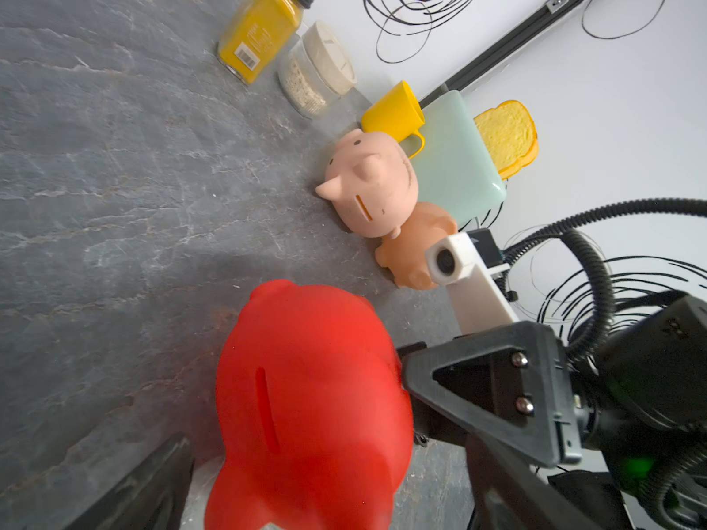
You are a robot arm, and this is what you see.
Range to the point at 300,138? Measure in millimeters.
371 mm
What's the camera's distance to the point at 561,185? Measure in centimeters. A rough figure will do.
68 cm
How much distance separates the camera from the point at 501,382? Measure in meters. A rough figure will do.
0.17 m
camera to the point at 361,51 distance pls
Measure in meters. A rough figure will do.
0.62 m
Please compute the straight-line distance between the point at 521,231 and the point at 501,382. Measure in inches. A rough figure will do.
25 in
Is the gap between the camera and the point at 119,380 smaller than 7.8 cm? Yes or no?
No
